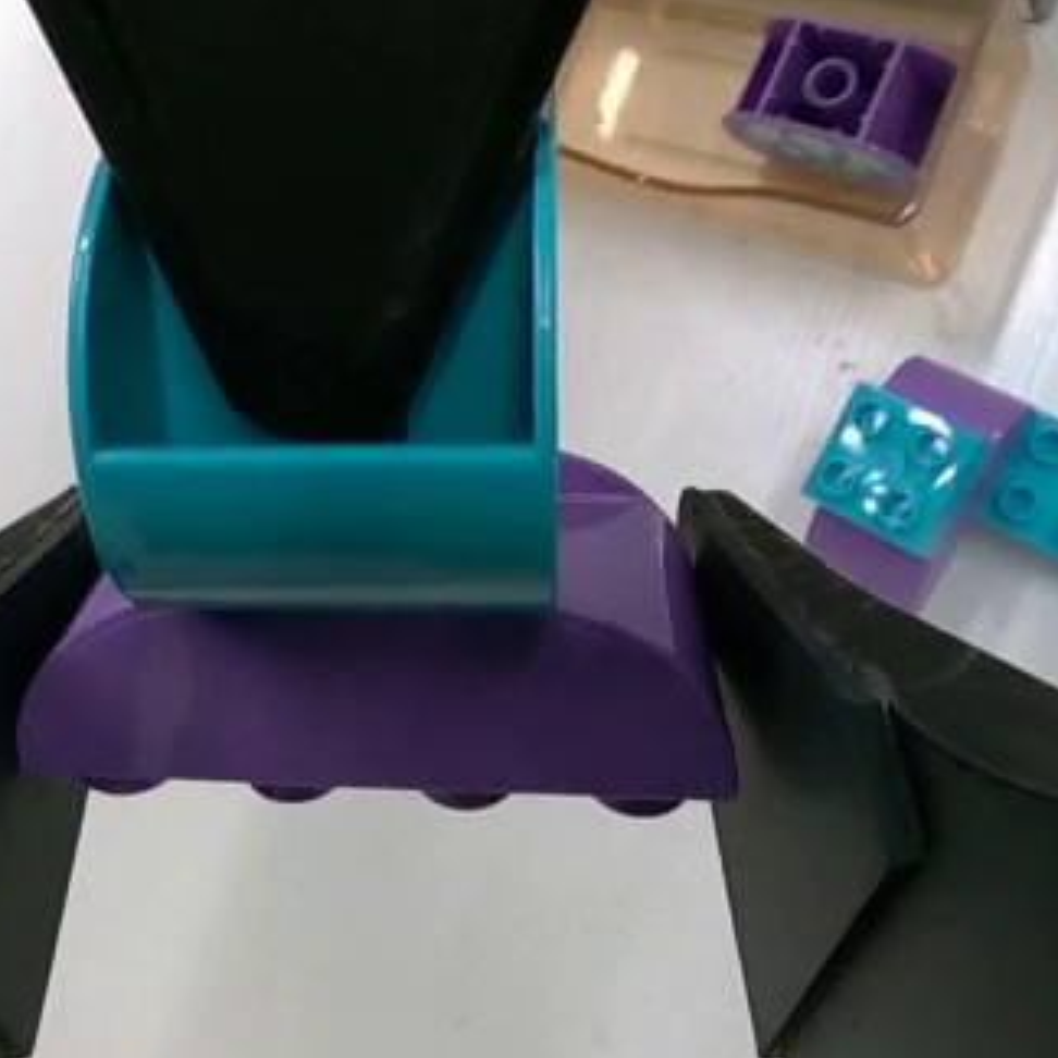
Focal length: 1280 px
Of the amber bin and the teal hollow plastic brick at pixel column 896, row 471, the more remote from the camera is the amber bin.
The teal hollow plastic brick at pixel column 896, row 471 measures 35 millimeters across.
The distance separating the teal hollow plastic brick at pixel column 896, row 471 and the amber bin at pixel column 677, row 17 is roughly 190 millimeters.
